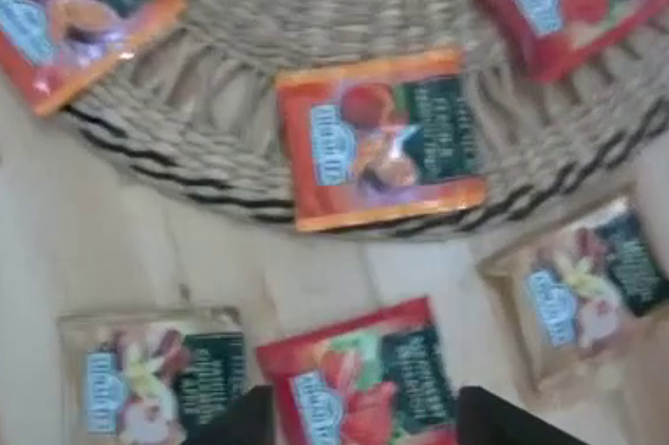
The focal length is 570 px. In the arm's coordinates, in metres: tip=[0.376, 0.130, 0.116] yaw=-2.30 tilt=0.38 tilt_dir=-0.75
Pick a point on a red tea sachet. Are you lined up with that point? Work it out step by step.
Red tea sachet: at (354, 396)
Spot straight below the gripper: (337, 358)
Error right in the picture ≈ 0.007 m
Error up in the picture ≈ -0.017 m
Picture right, in the arm's axes = (cos(yaw), sin(yaw)) = (cos(-2.30), sin(-2.30)) = (-0.666, -0.746)
Picture up, in the arm's axes = (-sin(yaw), cos(yaw)) = (0.746, -0.666)
Move = error right × picture right + error up × picture up = 0.007 × (-0.666, -0.746) + (-0.017) × (0.746, -0.666) = (-0.017, 0.006) m
Goal = tip + move = (0.376, 0.130) + (-0.017, 0.006) = (0.359, 0.136) m
Distance to move = √((-0.017)² + 0.006²) = 0.018 m
Lined up (within 0.02 m)? 0.018 < 0.02, so yes
